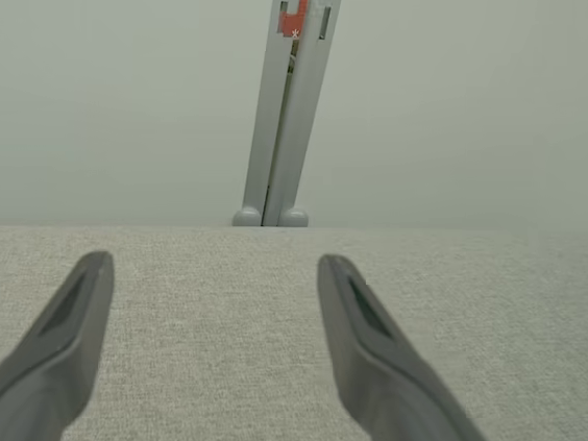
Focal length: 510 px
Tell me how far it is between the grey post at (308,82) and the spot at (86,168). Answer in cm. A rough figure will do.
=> Best guess: 30 cm.
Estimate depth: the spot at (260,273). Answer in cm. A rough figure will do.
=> I'd say 33 cm.
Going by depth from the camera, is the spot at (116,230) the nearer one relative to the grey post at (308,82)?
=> yes
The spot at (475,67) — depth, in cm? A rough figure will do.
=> Roughly 71 cm from the viewpoint.
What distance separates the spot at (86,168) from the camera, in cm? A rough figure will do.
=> About 61 cm.
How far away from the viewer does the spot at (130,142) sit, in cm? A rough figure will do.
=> I'd say 62 cm.
